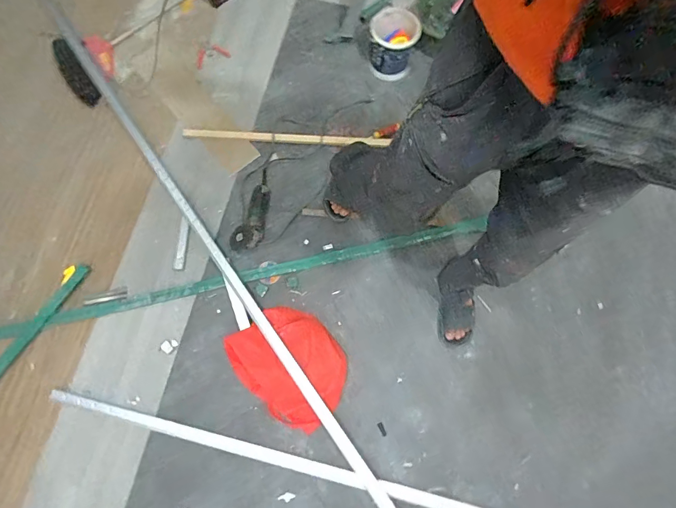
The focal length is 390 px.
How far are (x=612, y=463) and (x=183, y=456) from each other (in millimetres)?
1438

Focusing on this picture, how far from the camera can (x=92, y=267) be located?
1.44m

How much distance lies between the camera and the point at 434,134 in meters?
0.62

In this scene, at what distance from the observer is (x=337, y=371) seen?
132.5 centimetres

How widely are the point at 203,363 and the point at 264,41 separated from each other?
138.4cm

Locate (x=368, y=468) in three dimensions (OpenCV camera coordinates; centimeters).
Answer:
(9.6, 67.7, 124.6)

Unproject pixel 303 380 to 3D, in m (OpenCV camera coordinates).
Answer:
(-0.113, 0.412, 1.286)

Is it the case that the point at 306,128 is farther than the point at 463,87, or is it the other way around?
the point at 306,128

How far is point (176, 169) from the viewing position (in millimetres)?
1522

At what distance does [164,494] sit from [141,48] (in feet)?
5.72

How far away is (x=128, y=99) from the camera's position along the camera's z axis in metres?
1.66

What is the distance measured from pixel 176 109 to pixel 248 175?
0.48m

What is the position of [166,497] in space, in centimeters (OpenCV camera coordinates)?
(-52.9, 75.0, 121.6)

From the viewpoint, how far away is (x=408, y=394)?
1.35m

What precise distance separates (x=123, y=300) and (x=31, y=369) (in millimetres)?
360

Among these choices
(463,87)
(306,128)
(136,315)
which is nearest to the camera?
(463,87)

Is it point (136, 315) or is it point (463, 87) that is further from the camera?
point (136, 315)

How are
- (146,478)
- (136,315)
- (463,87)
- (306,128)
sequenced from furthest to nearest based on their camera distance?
(306,128)
(136,315)
(146,478)
(463,87)

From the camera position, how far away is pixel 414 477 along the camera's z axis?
4.137 feet

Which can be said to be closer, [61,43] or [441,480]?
[441,480]

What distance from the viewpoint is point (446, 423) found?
1334mm

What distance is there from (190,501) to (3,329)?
0.89 meters

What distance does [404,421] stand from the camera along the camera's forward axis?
132.6cm
